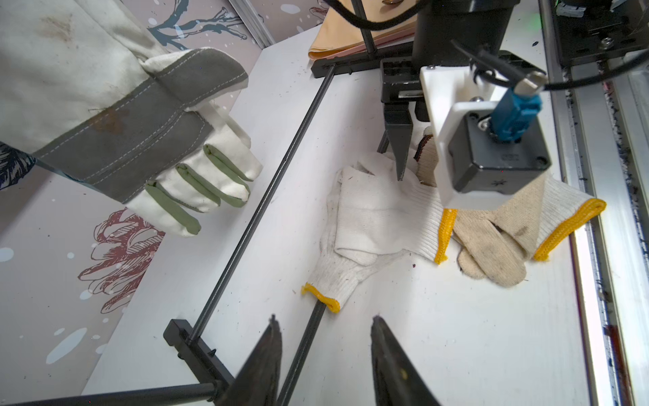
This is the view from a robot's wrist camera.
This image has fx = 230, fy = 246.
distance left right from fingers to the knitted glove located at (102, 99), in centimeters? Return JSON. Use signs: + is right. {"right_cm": -18.9}
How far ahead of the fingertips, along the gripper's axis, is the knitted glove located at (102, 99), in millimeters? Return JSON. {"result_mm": 148}
